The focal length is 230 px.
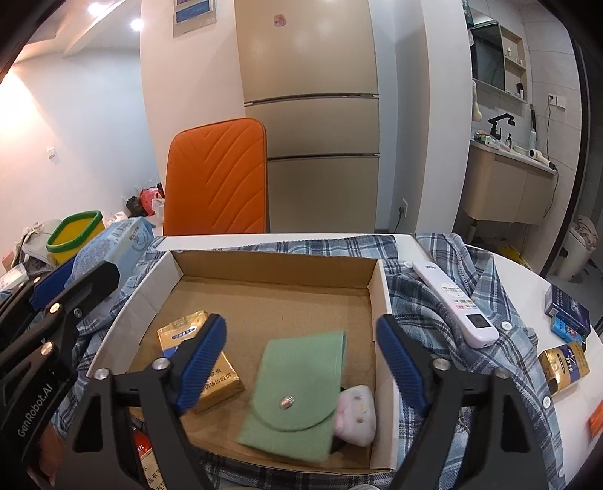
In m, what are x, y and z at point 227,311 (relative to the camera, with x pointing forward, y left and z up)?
(0.225, 0.076, -0.059)

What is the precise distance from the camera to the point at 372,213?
0.981 meters

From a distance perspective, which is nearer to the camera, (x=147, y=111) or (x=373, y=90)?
(x=373, y=90)

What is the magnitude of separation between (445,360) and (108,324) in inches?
12.67

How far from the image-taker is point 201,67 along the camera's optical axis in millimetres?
990

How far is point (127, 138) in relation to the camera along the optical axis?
6.837 ft

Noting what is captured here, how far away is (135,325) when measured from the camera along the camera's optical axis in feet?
0.608

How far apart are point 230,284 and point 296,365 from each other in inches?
5.23

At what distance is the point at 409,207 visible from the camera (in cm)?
116.3

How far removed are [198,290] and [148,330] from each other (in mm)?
78

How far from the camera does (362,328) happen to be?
19.9cm

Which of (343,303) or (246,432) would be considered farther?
(343,303)

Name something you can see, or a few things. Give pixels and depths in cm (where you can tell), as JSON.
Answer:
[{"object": "rumpled blue-and-white plaid shirt", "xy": [490, 301], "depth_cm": 18.8}, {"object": "white table", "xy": [528, 271]}, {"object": "gold packet", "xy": [222, 372], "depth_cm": 15.3}, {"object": "open cardboard box", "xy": [274, 264], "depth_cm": 23.7}, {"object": "yellow green-rimmed tub", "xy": [77, 235]}]

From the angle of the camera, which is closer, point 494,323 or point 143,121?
point 494,323

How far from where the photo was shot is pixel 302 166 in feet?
2.901

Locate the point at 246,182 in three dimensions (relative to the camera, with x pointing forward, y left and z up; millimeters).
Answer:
(464, 115, 151)

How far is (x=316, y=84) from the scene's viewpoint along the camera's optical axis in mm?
683

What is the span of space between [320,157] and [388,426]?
897 millimetres
